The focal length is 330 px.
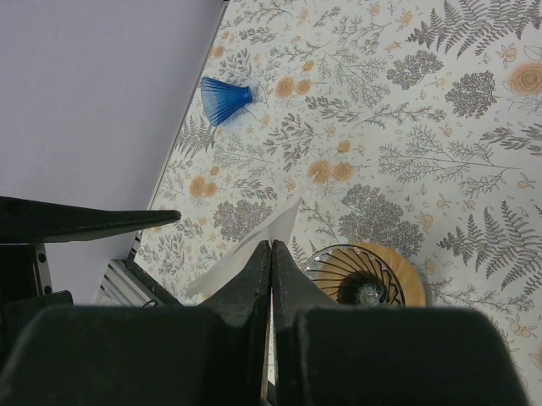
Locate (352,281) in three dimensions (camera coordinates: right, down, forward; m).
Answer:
(0.086, 0.082, 0.365)

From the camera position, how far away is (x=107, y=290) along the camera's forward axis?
81.8 cm

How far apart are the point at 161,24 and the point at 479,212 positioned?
715mm

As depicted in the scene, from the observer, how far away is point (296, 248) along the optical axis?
0.53 meters

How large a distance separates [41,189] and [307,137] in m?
0.54

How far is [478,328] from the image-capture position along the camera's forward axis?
3.2 cm

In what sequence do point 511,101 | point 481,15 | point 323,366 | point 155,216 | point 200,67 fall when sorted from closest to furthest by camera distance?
point 323,366 < point 155,216 < point 511,101 < point 481,15 < point 200,67

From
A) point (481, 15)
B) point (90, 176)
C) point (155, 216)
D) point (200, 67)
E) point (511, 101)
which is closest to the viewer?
point (155, 216)

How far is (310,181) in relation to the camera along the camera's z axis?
537 mm

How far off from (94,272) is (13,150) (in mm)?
341

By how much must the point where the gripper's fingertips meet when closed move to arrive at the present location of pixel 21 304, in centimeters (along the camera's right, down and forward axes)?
(-12.7, 3.0, 1.8)

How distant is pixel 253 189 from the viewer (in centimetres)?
60.1

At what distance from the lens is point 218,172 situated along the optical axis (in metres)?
0.66

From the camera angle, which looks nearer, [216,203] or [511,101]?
[511,101]

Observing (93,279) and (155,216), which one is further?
(93,279)

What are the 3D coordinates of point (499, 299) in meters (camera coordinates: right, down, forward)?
(0.254, 0.106, 0.371)

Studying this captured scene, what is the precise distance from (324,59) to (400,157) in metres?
0.22

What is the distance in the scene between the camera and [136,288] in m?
0.75

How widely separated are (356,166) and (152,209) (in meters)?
0.49

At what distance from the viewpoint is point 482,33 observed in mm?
425

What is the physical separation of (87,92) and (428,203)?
0.66 metres

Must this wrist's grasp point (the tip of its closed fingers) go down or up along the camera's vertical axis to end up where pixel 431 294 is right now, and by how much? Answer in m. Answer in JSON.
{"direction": "down", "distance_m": 0.091}

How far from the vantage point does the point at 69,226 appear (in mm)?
160

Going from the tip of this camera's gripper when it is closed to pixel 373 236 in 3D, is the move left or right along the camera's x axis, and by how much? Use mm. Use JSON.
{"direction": "right", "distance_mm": 140}

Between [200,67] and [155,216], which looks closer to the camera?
[155,216]

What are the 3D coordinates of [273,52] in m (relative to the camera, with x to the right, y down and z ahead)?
(-0.001, -0.294, 0.628)

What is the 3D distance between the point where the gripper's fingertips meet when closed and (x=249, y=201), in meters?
0.46
